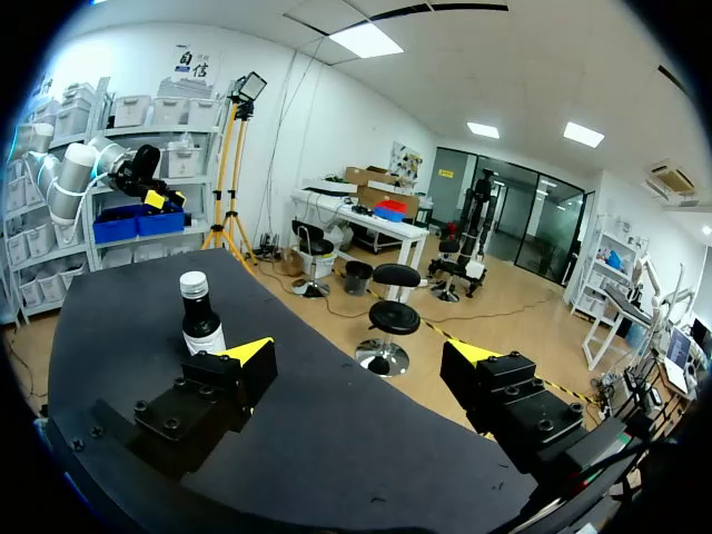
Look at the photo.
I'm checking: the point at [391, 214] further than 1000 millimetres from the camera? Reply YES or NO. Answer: YES
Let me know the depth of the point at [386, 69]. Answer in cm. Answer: 215.7
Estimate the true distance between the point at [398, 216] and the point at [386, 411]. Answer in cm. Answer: 185.2
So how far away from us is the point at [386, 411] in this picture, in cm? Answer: 34.1
